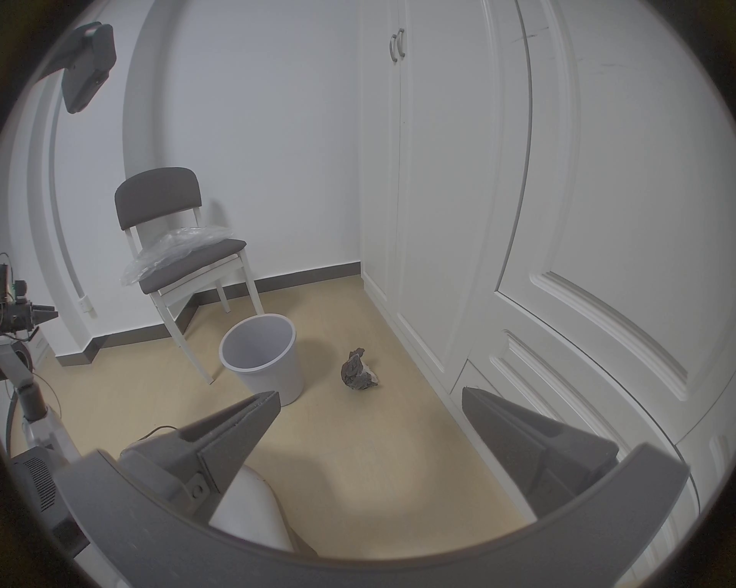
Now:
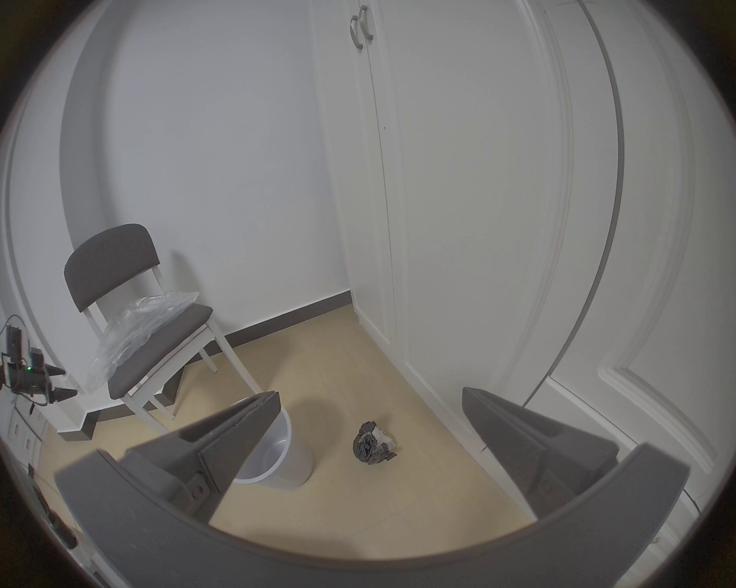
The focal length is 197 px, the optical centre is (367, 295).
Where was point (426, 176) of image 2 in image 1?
[425, 157]
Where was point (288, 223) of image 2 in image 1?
[317, 193]
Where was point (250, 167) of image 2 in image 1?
[292, 140]
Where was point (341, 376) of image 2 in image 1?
[341, 325]
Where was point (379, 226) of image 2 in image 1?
[391, 196]
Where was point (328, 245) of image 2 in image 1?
[348, 218]
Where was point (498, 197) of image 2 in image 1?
[463, 168]
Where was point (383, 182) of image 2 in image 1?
[398, 162]
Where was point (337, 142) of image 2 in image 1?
[368, 131]
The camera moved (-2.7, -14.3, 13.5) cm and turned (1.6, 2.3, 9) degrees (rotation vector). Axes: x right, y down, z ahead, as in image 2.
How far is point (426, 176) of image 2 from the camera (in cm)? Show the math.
Same point in image 1: (425, 157)
Lens distortion: too large to triangulate
Depth by eye ≈ 29.2 cm
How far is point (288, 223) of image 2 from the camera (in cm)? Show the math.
Same point in image 1: (317, 193)
Lens distortion: too large to triangulate
Depth by eye ≈ 87.4 cm
